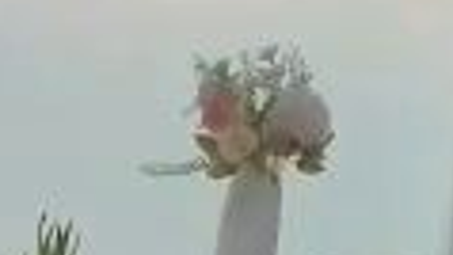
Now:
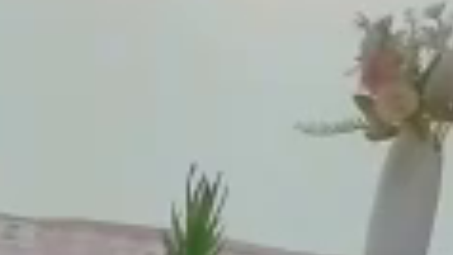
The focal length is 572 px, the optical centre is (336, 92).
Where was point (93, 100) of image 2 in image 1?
out of view
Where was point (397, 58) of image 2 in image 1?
[235, 99]
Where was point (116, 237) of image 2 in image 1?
out of view
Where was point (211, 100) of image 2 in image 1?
[41, 142]
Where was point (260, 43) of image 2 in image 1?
[90, 82]
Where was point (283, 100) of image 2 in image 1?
[115, 139]
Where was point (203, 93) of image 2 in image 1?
[33, 134]
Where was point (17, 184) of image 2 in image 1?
out of view
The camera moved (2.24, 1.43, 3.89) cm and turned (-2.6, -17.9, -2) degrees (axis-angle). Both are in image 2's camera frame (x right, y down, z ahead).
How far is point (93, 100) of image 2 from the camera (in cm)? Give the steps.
Match in image 1: out of view, so can't triangulate
Depth by eye ≈ 101.1 cm
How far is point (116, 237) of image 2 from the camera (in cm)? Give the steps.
Match in image 1: out of view, so can't triangulate
Depth by eye ≈ 64.4 cm
